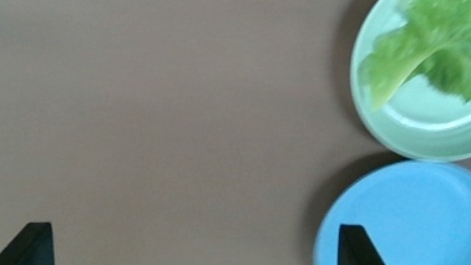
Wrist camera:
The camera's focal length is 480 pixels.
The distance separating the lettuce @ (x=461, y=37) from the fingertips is 0.38 metres.
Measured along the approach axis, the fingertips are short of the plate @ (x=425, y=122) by 0.32 metres.
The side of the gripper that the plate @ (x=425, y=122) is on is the right.
